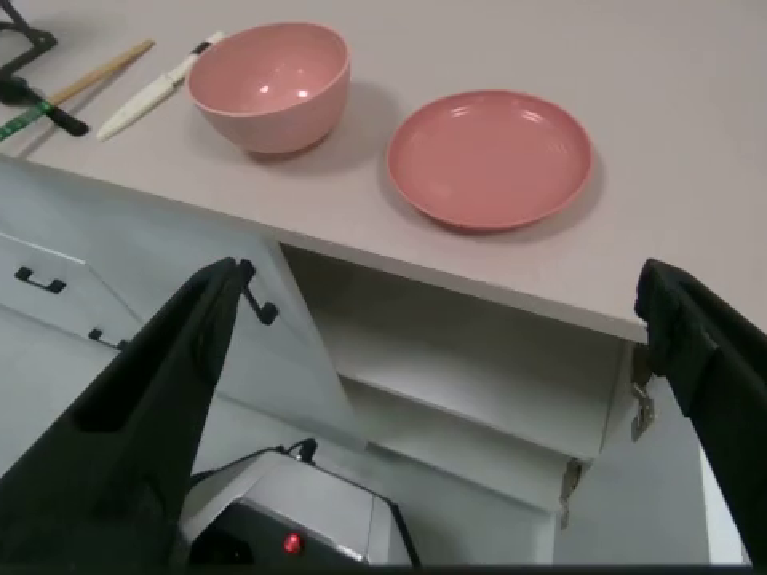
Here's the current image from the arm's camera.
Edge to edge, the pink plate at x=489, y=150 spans 16.7 centimeters.
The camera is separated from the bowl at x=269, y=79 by 50.4 centimeters.
